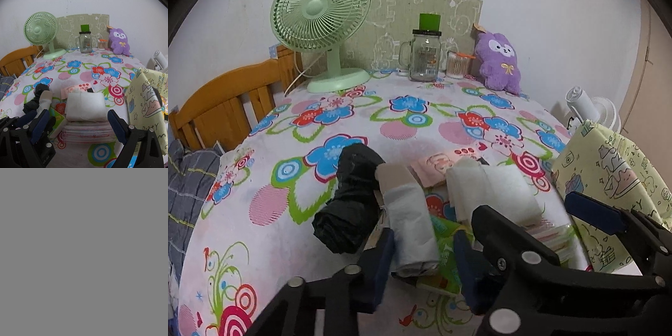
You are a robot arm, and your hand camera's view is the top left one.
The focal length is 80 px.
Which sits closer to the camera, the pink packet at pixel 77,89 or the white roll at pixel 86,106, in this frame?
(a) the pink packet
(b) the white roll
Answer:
(b)
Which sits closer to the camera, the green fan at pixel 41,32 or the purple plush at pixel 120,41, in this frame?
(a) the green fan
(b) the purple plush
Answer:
(a)
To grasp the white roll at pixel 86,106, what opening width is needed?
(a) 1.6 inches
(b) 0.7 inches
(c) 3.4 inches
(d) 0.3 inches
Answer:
(c)
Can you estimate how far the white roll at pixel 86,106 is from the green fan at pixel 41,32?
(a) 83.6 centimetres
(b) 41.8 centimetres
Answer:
(b)
